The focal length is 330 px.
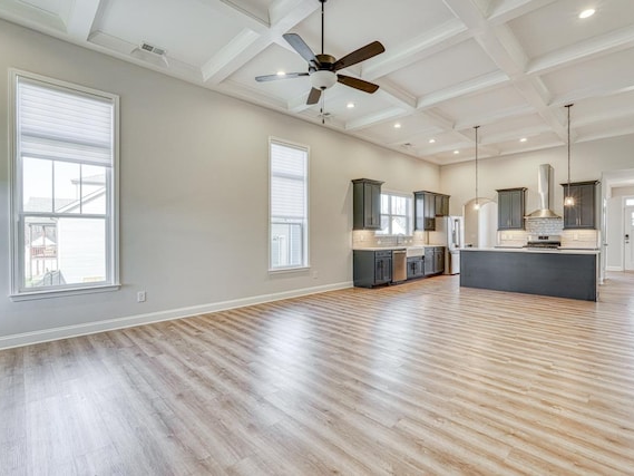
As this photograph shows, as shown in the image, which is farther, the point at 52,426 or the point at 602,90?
the point at 602,90

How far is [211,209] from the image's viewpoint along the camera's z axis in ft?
16.8

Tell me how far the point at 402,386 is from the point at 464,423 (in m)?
0.57

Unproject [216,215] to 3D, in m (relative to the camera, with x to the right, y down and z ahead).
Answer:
(-1.55, -0.35, 5.18)

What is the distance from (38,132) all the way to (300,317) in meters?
3.81

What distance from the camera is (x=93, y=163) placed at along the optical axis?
4104mm

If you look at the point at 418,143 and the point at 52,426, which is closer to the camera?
the point at 52,426

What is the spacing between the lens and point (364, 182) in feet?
24.0

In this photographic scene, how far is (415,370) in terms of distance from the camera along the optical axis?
112 inches

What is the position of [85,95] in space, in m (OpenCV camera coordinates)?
(-2.76, -1.70, 4.03)

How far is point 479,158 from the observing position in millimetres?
9453

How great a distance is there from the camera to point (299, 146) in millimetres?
6321

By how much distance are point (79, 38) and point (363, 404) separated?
484 centimetres

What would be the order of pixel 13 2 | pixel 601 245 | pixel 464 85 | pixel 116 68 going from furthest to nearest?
pixel 601 245, pixel 464 85, pixel 116 68, pixel 13 2

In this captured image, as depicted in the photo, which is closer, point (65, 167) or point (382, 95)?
point (65, 167)

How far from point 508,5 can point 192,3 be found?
125 inches

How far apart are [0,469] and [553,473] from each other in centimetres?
277

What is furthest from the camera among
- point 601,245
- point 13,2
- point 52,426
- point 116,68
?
point 601,245

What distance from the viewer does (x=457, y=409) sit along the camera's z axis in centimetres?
219

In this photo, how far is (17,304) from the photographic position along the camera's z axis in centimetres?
364

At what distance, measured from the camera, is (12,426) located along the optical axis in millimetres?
2120

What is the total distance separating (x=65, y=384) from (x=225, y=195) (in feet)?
10.6

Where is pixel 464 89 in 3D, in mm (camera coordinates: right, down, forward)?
(2295, -2305, 5061)
